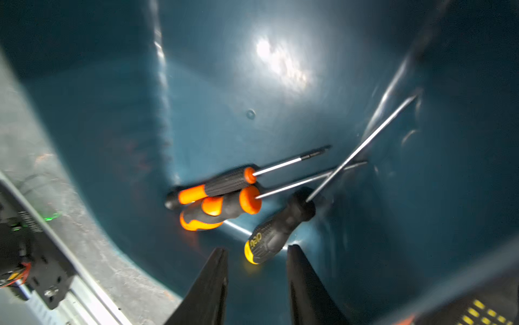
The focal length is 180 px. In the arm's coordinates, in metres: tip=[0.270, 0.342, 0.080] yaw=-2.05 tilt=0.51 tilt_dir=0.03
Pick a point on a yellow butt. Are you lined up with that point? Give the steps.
Yellow butt: at (249, 253)
Going straight down, the gripper lands at: (269, 233)
Error right in the picture ≈ -0.018 m
Error up in the picture ≈ -0.022 m
Picture right, in the arm's axes = (cos(yaw), sin(yaw)) = (cos(-2.05), sin(-2.05)) = (-0.461, -0.887)
Picture up, in the arm's axes = (-sin(yaw), cos(yaw)) = (0.887, -0.461)
Move = error right × picture right + error up × picture up = -0.018 × (-0.461, -0.887) + (-0.022) × (0.887, -0.461) = (-0.011, 0.026) m
Target = tip + move = (0.270, 0.342) + (-0.011, 0.026) = (0.259, 0.368) m
Length of the move = √((-0.011)² + 0.026²) = 0.028 m
Lined up (within 0.02 m)? 0.028 ≥ 0.02, so no
